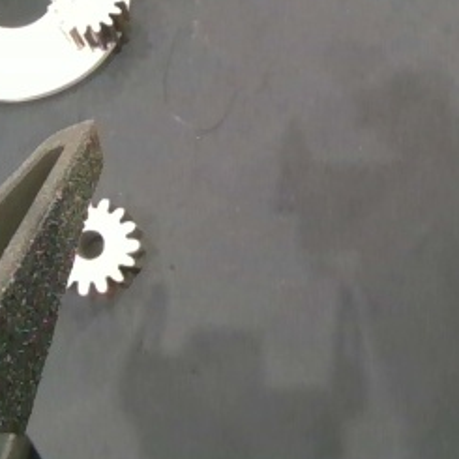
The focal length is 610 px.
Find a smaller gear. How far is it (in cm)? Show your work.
Pixel: (90, 8)
Edges: (59, 22), (127, 12)
Span in pixels = sqrt((127 - 59)^2 + (22 - 12)^2) = 69 px
Actual span: about 3.9 cm
Distance from the camera = focal length * actual span / span in pixels = 610 * 3.9 / 69 = 34.5 cm
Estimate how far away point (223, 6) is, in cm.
38.7
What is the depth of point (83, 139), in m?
0.116
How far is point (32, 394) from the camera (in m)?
0.092
